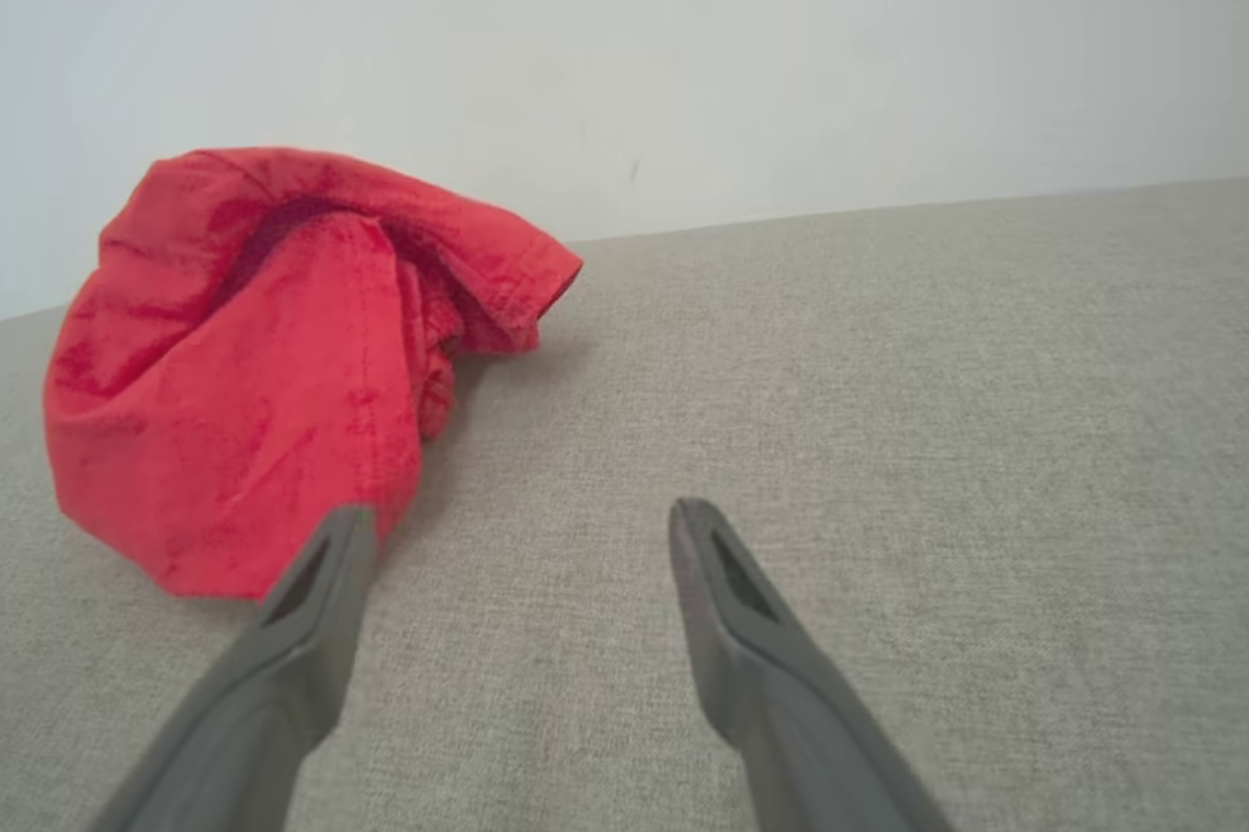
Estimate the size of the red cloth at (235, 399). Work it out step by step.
Real size ≈ 15.4 cm
Edges: (121, 551), (404, 176)
Apparent size = √((404 - 121)² + (551 - 176)²) = 470 px
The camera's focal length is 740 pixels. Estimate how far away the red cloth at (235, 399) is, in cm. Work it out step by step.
Distance from the camera = focal length · real size / apparent size = 740 · 15.4 / 470 = 24.2 cm
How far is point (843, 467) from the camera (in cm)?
22.6
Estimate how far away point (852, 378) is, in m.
0.259
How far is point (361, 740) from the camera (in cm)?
19.1
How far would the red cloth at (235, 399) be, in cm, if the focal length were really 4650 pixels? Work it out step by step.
Distance from the camera = focal length · real size / apparent size = 4650 · 15.4 / 470 = 152.4 cm
